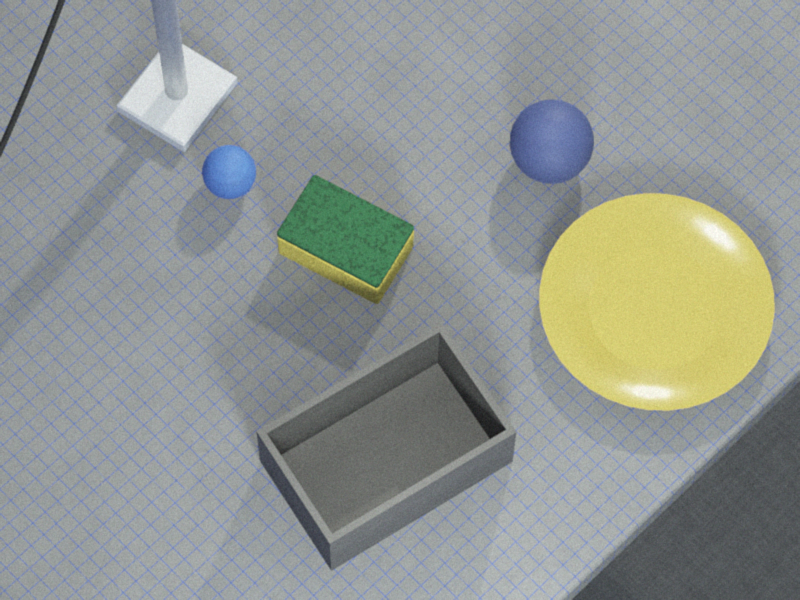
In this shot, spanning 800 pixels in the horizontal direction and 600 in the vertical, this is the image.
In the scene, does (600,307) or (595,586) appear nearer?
(600,307)

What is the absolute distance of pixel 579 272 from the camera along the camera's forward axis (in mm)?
2252

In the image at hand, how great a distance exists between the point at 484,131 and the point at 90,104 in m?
0.32

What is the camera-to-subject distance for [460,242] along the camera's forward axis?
7.455 feet

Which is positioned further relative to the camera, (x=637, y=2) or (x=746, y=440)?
(x=746, y=440)

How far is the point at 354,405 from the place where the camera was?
220.1cm

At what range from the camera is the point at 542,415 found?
7.273 ft

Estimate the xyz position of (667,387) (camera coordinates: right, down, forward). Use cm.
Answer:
(20.6, 6.7, 221.4)

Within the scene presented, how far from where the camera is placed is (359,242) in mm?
2229

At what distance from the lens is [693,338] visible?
7.342ft

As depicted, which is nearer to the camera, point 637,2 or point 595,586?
point 637,2

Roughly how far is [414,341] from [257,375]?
13.8 centimetres

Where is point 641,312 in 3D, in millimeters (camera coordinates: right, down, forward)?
(189, 10, 2246)

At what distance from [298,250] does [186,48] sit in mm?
207

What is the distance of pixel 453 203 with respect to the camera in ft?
7.50

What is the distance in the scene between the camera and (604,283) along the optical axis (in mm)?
2255

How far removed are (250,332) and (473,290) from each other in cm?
17.8

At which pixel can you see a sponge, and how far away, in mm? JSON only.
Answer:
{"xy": [345, 239], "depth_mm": 2230}
